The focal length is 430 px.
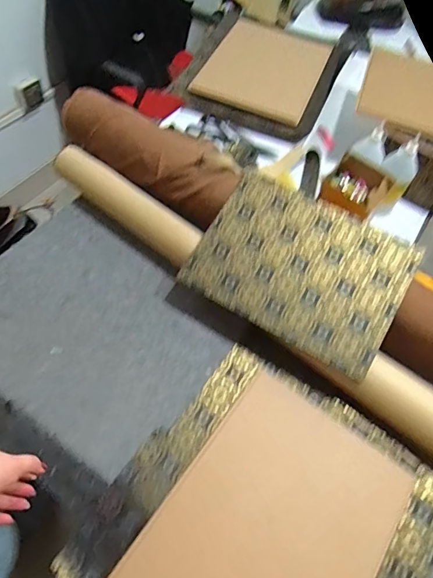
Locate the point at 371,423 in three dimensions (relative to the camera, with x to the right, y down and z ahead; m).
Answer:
(0.270, 0.235, 0.753)

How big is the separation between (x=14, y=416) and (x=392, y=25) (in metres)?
1.512

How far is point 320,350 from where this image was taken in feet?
2.434

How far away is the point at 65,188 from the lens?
5.984 feet

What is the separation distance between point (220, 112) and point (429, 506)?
95.6 cm

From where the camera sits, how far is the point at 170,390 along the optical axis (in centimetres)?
76.3

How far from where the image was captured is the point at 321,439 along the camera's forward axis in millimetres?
751

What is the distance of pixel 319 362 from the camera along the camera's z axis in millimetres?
742

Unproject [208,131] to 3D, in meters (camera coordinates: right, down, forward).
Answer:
(-0.020, -0.393, 1.079)

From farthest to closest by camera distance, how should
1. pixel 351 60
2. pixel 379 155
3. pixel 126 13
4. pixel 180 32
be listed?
pixel 180 32
pixel 126 13
pixel 351 60
pixel 379 155

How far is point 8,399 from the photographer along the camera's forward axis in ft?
2.364

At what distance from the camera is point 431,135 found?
0.943m

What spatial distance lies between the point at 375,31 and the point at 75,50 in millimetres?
991

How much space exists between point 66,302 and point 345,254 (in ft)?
1.761

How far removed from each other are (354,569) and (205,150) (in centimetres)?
78.6

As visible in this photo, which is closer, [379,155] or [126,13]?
[379,155]

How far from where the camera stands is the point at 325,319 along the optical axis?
0.756 m

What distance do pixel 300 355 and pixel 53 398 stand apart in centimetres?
43.0

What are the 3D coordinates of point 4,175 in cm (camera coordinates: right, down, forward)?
(-83.6, -44.6, 170.0)

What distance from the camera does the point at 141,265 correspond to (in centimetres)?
89.1

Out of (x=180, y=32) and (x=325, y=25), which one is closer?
(x=325, y=25)

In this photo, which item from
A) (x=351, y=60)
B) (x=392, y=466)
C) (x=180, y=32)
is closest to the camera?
(x=392, y=466)

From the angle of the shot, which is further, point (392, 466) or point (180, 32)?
point (180, 32)
